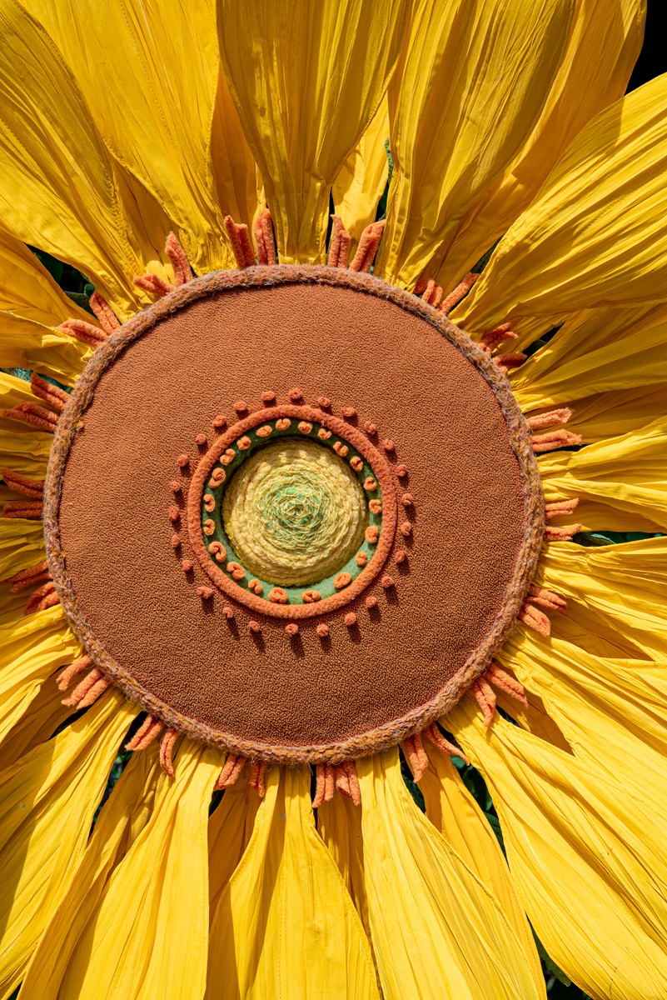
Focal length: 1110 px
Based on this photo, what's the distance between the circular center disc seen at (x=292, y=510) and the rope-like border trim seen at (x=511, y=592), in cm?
The straight-line distance between the circular center disc seen at (x=292, y=510) and the rope-like border trim seen at (x=511, y=592) is 18.8 centimetres.

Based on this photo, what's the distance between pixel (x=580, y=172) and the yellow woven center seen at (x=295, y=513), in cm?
The straight-line distance between pixel (x=580, y=172) and the yellow woven center seen at (x=295, y=513) is 34.2 centimetres.

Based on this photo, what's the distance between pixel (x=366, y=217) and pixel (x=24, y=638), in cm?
The straight-line distance between pixel (x=366, y=217) and pixel (x=24, y=638) is 45.3 centimetres.

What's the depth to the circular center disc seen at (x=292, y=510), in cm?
The circular center disc seen at (x=292, y=510) has a depth from the camera of 88.4 centimetres.

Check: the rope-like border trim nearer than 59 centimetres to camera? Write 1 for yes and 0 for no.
0

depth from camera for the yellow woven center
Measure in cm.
Relative to the camera, the yellow woven center sits at a depth of 88.3 centimetres.

